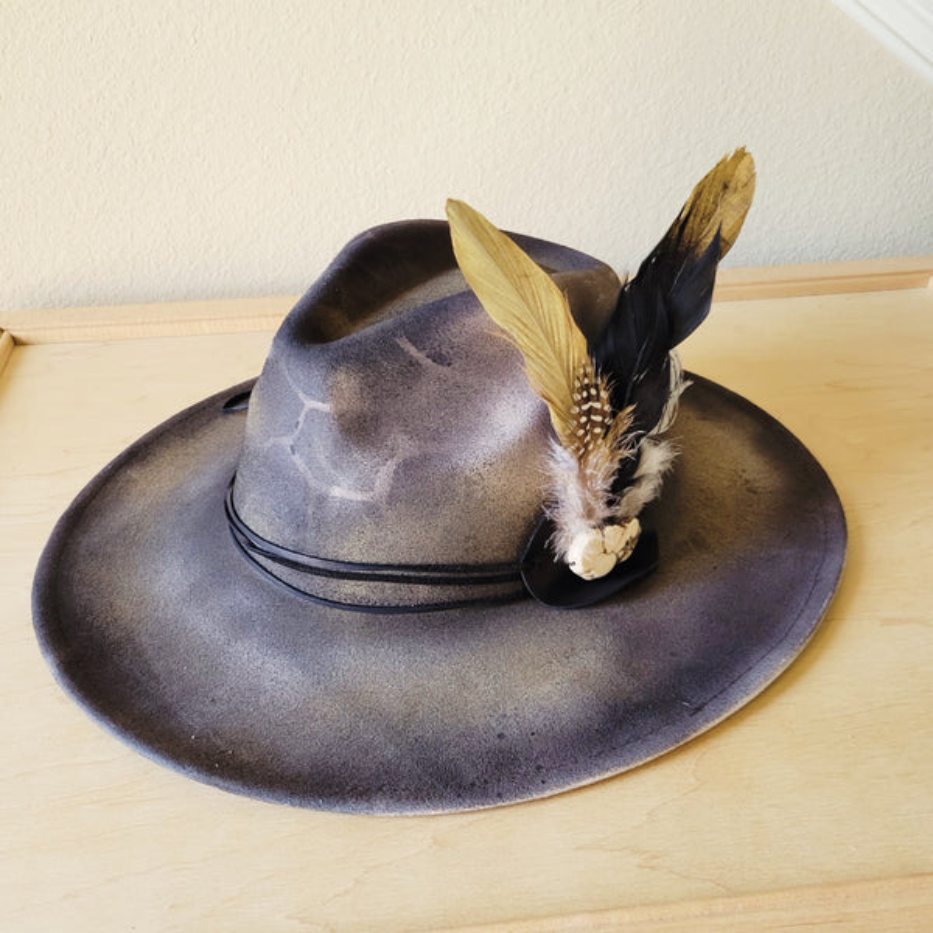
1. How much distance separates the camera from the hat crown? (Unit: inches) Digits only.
24.9
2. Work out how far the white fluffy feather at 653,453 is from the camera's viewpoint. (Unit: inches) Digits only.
26.5
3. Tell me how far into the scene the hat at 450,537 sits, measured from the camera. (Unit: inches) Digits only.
25.3
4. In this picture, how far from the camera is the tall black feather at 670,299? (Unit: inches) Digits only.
25.7
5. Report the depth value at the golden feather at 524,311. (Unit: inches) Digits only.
24.3
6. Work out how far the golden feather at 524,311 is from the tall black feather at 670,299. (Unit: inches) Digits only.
3.0
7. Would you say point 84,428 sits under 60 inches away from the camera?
yes
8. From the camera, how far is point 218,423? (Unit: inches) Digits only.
31.4
